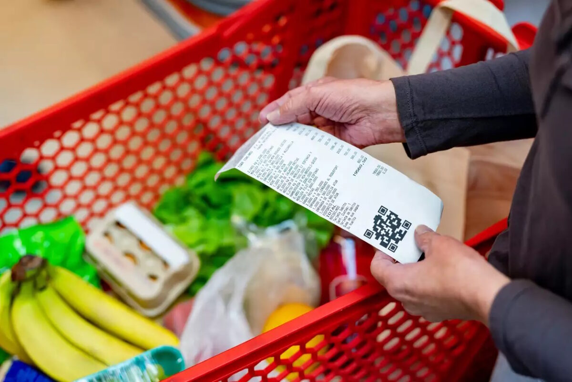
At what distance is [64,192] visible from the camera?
78 centimetres

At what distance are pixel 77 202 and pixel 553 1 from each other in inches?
28.1

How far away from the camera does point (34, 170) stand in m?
0.75

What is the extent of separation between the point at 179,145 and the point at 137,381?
0.46 m

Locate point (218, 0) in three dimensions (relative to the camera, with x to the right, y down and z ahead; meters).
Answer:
(-0.17, -0.47, 1.21)

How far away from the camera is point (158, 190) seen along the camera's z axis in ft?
3.00

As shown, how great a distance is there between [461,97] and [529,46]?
0.25 metres

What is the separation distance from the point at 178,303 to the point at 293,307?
18cm

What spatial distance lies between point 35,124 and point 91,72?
65 centimetres

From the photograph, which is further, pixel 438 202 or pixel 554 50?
pixel 438 202

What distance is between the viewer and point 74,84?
1.20m

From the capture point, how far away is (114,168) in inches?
40.4

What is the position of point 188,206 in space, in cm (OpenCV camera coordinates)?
(-18, 3, 89)

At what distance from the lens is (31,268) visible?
2.06ft

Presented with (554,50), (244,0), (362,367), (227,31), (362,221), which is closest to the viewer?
(554,50)

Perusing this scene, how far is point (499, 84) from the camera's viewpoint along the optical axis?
51cm

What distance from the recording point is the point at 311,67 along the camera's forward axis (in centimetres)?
76

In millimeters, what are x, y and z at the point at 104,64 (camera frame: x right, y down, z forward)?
(-457, -317, 1243)

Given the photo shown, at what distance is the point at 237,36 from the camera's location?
29.3 inches

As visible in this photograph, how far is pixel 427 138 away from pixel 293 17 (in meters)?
0.38

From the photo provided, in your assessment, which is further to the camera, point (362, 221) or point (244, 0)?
point (244, 0)

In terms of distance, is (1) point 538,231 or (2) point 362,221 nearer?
(1) point 538,231

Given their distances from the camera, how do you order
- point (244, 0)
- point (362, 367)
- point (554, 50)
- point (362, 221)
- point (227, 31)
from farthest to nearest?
point (244, 0) → point (227, 31) → point (362, 367) → point (362, 221) → point (554, 50)
